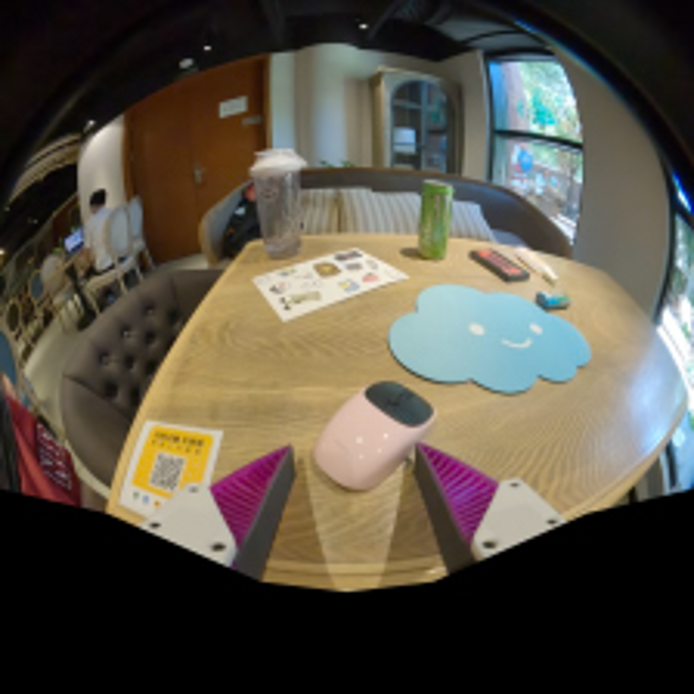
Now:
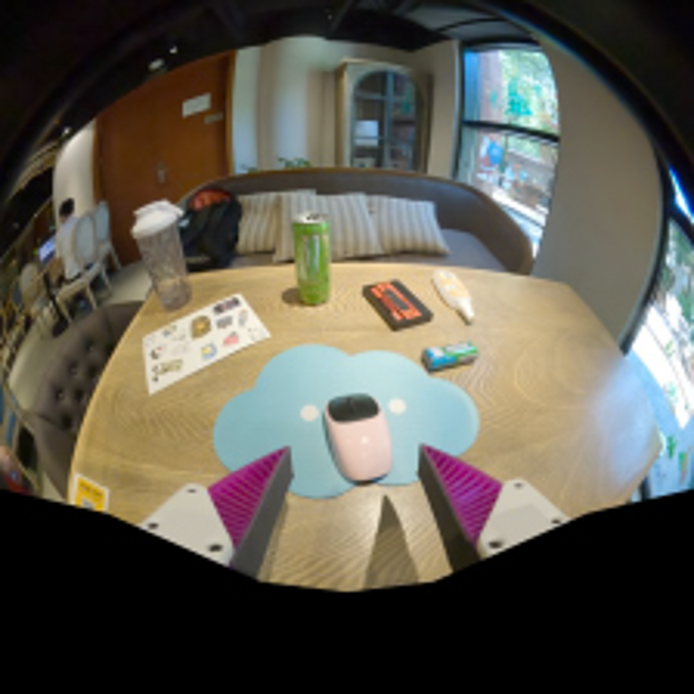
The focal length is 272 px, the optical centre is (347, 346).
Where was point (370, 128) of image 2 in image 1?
[407, 135]
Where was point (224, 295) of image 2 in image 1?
[340, 249]
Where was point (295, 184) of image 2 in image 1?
[351, 181]
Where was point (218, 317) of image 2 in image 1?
[344, 263]
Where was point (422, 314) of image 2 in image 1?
[523, 273]
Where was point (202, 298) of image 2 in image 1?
[314, 252]
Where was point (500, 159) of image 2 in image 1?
[530, 166]
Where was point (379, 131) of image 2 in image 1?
[416, 138]
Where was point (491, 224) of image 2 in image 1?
[531, 225]
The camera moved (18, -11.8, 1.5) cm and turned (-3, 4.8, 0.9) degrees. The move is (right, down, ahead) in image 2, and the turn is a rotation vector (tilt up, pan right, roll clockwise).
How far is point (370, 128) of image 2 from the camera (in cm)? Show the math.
Same point in image 1: (407, 135)
Lens distortion: too large to triangulate
Depth: about 182.4 cm
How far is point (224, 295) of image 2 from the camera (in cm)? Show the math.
Same point in image 1: (340, 249)
Lens distortion: too large to triangulate
Depth: about 48.8 cm
